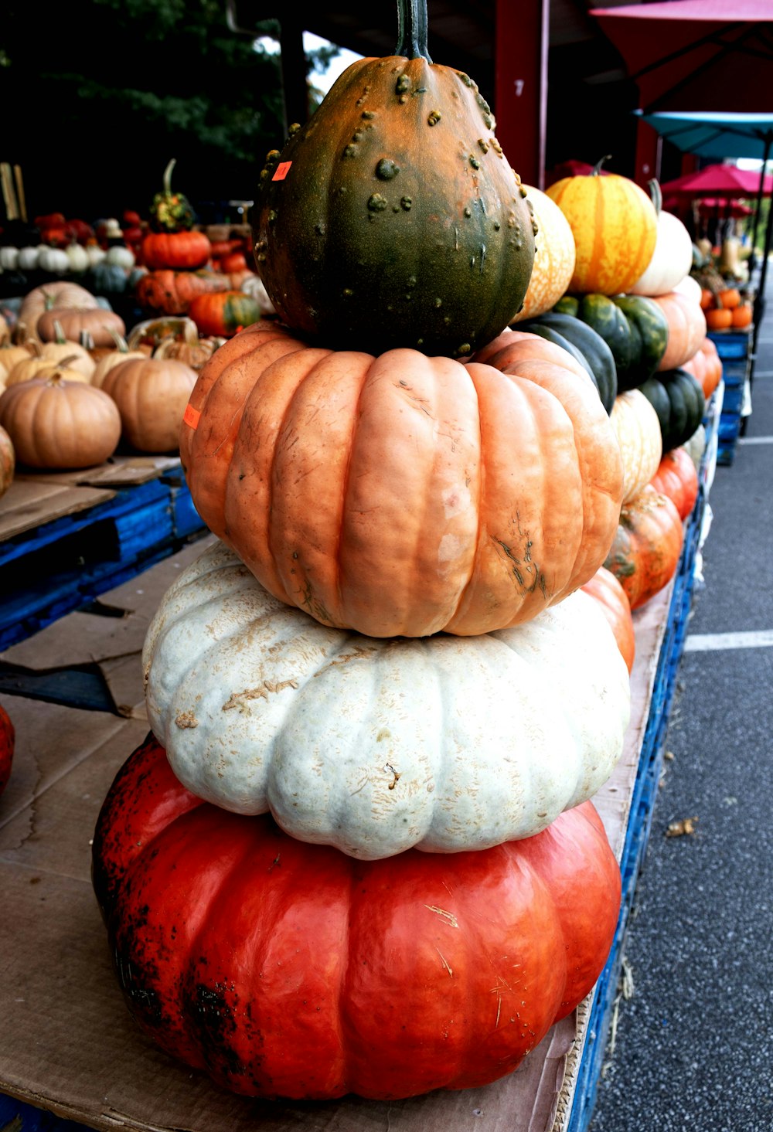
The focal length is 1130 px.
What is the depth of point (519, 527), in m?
0.873
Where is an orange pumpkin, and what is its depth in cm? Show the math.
Pixel: (401, 481)
Edge pixels: (180, 444), (614, 518)
Span in pixels = sqrt((614 - 180)**2 + (518 - 444)**2) = 440 px
Physical span ~ 34.2 cm
Depth = focal length * physical span / span in pixels = 1130 * 34.2 / 440 = 87.8 cm
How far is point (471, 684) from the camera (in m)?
0.903
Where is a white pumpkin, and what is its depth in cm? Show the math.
Pixel: (380, 715)
Edge pixels: (146, 688), (621, 746)
Span in pixels = sqrt((621 - 146)**2 + (746 - 688)**2) = 479 px
Physical span ~ 38.2 cm
Depth = focal length * physical span / span in pixels = 1130 * 38.2 / 479 = 90.1 cm
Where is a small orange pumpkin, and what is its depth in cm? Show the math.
Pixel: (646, 545)
Edge pixels: (635, 608), (654, 489)
Span in pixels = sqrt((654 - 635)**2 + (608 - 489)**2) = 121 px
Physical span ~ 17.3 cm
Depth = focal length * physical span / span in pixels = 1130 * 17.3 / 121 = 161.6 cm
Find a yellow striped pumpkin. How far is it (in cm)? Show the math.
Pixel: (607, 230)
Edge pixels: (595, 167), (621, 294)
Span in pixels = sqrt((621 - 595)**2 + (294 - 167)**2) = 130 px
Physical span ~ 18.8 cm
Depth = focal length * physical span / span in pixels = 1130 * 18.8 / 130 = 163.4 cm
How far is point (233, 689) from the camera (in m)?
0.906
